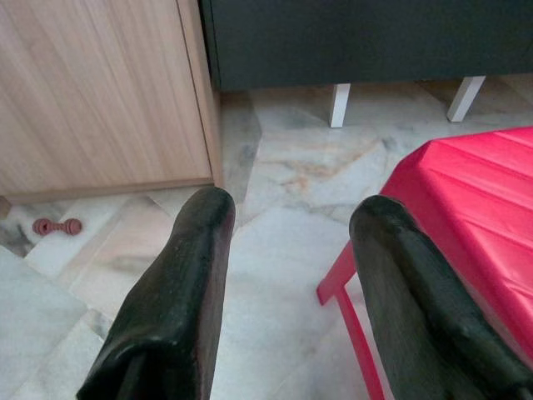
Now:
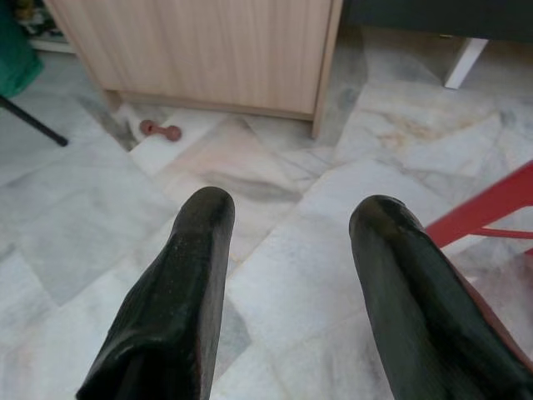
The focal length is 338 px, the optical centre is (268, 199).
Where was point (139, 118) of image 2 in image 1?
[32, 219]
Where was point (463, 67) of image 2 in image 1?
[340, 108]
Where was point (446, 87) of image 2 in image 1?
[332, 127]
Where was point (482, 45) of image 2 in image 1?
[348, 88]
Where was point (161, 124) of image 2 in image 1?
[59, 220]
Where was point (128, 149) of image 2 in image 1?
[23, 254]
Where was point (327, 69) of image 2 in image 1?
[210, 134]
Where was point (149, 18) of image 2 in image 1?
[15, 119]
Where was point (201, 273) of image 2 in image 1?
on the gripper
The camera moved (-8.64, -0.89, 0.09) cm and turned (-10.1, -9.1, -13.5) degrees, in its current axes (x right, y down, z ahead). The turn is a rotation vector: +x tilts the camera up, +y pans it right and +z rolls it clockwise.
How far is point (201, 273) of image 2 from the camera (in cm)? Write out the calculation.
In image 1: it moves with the camera, so can't triangulate
Depth by eye ≈ 6.3 cm
